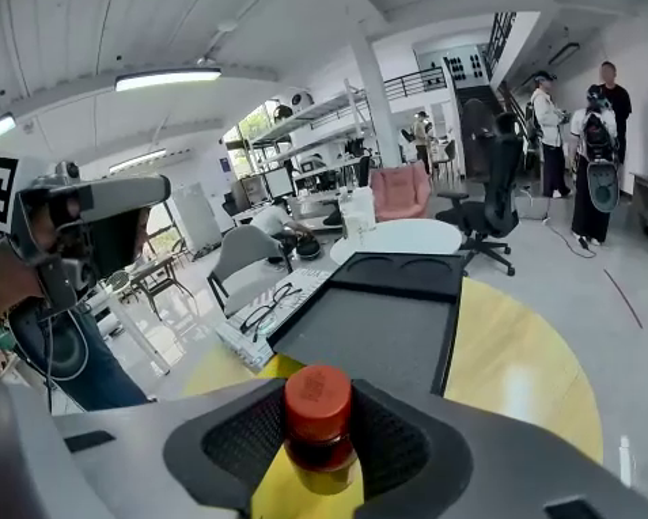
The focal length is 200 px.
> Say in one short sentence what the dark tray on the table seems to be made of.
The dark tray seems to be made of plastic.
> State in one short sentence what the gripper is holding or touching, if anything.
The gripper is holding a small, clear bottle with a red lid and something dark inside.
> Not the pixel distance, the real one: how far is point 360,215 from the box at pixel 379,326? Roughly is fine. Tell me briefly.
It's about 0.4 m.
> Estimate the camera's range to point 416,196. Roughly is fine. Tell me briefly.
2.1 m or so.
> Which one is less deep in the scene, the box at pixel 379,326 or point 439,114? Tell me briefly.
Going with the box at pixel 379,326.
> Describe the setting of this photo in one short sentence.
It's a bright, open indoor workspace with white walls, desks, chairs and several people.
